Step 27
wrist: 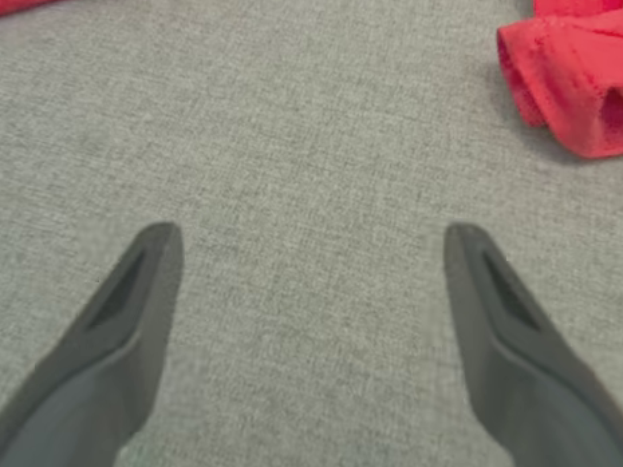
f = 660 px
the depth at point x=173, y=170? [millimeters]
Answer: 186
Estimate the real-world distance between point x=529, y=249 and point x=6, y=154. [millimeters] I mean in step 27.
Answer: 150
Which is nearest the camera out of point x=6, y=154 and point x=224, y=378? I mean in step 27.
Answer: point x=224, y=378
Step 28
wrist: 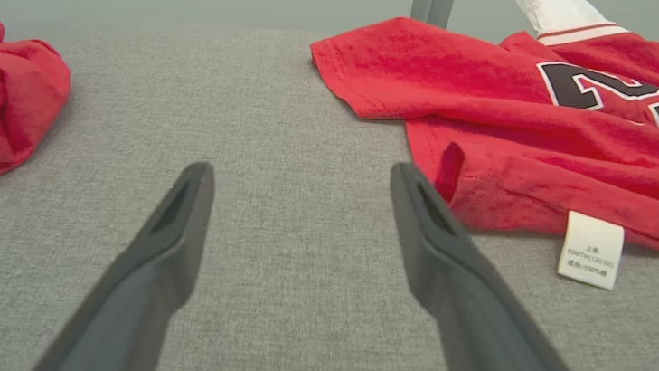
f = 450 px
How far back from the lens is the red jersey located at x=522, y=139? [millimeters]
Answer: 287
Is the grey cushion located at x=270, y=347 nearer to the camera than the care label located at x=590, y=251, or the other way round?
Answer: grey cushion
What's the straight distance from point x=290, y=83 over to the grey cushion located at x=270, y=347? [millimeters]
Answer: 204
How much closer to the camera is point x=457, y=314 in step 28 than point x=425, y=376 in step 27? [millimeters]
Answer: 83
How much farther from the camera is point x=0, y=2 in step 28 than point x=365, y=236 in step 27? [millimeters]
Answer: 490
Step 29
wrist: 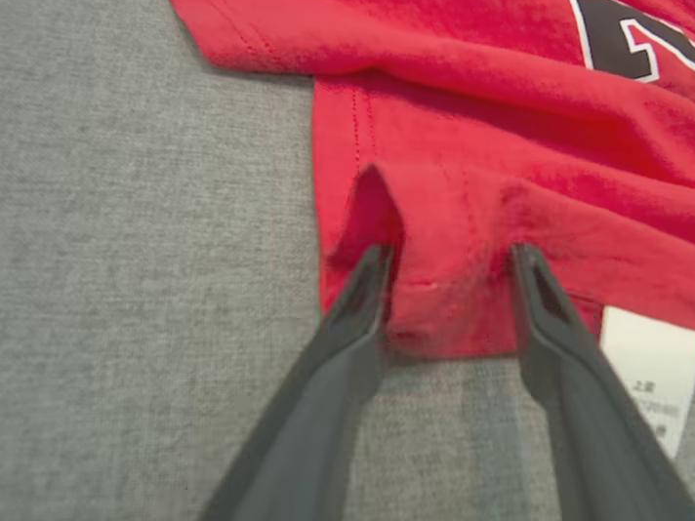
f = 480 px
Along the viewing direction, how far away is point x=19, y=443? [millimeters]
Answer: 91
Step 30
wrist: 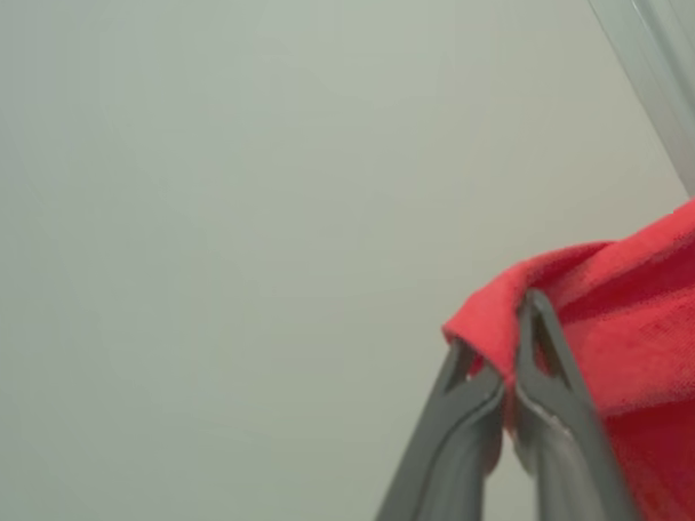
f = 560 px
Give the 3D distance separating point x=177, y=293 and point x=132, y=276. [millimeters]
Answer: 32
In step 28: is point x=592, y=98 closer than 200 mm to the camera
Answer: no
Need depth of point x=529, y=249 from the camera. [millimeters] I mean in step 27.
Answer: 179
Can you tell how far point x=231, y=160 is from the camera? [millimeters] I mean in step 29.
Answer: 132
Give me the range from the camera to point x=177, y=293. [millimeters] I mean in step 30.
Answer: 421
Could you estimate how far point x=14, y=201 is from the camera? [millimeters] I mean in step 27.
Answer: 176
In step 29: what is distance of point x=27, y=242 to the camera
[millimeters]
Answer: 112
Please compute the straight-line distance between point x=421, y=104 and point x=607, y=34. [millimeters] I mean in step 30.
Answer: 144
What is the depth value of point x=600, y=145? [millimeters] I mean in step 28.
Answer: 276
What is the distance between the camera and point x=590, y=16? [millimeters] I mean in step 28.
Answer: 396
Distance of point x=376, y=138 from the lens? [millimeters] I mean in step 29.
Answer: 140
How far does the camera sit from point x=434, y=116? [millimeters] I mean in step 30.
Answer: 388
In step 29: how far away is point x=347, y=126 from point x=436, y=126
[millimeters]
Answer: 28
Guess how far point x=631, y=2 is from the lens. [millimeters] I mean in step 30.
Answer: 367
